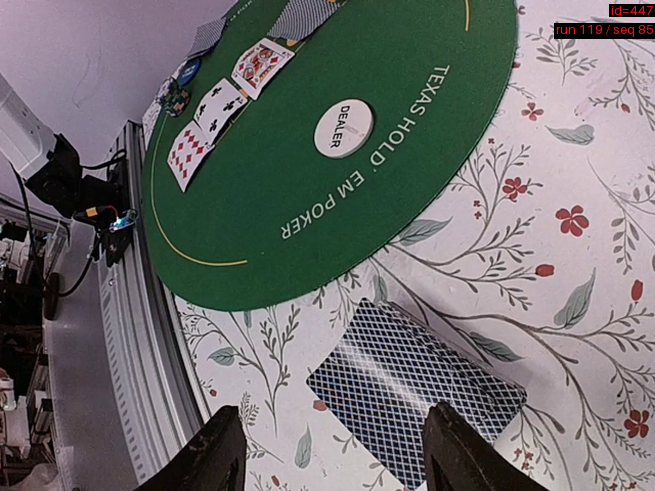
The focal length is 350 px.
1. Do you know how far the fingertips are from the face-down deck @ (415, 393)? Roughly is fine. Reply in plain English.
The Euclidean distance from the gripper fingertips to the face-down deck @ (415, 393) is 7 centimetres.
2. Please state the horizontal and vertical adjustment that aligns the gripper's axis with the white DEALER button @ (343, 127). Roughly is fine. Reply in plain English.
To line the gripper up with the white DEALER button @ (343, 127), it should move 1 centimetre right and 6 centimetres up.
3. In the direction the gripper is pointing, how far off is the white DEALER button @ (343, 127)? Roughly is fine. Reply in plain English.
Only counting the approach direction, the white DEALER button @ (343, 127) is forward of the fingertip plane by 19 centimetres.
